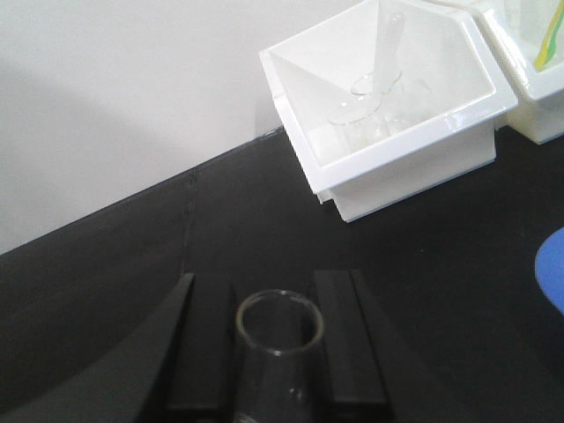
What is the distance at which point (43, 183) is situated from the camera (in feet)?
2.008

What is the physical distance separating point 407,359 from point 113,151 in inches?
22.46

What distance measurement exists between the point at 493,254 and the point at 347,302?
213 mm

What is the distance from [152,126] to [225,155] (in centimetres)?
10.3

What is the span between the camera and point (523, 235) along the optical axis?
275 mm

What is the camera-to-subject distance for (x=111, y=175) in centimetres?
61.3

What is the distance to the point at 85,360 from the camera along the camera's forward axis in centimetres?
36.9

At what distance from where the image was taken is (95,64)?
1.772 ft

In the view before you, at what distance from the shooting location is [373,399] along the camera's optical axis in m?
0.075

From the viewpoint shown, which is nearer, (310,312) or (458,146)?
(310,312)

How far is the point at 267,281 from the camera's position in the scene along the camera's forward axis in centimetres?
34.9

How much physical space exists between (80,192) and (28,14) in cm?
23.5

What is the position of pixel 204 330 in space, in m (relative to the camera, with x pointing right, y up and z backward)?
(-0.013, -0.029, -0.094)

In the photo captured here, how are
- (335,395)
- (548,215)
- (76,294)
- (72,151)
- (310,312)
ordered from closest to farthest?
(335,395)
(310,312)
(548,215)
(76,294)
(72,151)

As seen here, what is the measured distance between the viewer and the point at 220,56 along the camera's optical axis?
54.5cm

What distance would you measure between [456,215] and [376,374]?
26.4 cm

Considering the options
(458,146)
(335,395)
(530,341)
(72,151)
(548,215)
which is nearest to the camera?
(335,395)

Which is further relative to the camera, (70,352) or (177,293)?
(70,352)

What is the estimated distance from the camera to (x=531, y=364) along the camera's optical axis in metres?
0.213

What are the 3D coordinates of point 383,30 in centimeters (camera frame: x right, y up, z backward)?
(12.6, 17.3, -46.0)

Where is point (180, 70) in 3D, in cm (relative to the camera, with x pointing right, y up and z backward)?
(-10.6, 15.6, -55.0)

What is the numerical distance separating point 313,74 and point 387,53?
85 mm

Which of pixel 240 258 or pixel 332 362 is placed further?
pixel 240 258
